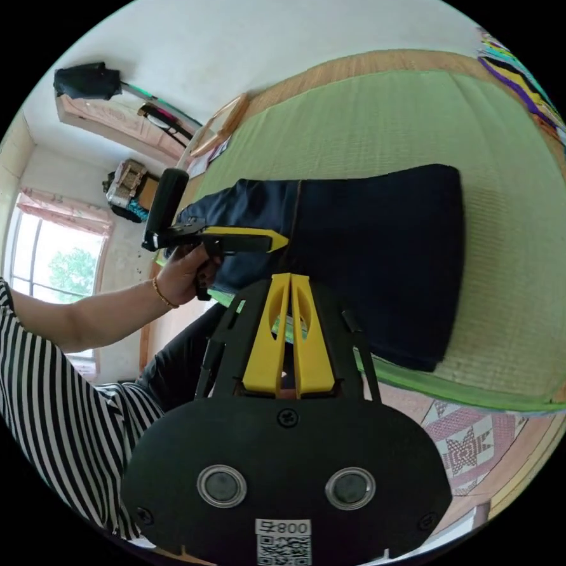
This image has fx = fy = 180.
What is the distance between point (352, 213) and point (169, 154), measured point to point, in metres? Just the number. 3.49
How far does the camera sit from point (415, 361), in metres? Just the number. 0.24
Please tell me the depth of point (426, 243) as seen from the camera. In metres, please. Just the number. 0.27
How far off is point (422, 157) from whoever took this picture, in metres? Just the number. 0.29
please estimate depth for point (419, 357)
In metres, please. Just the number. 0.23
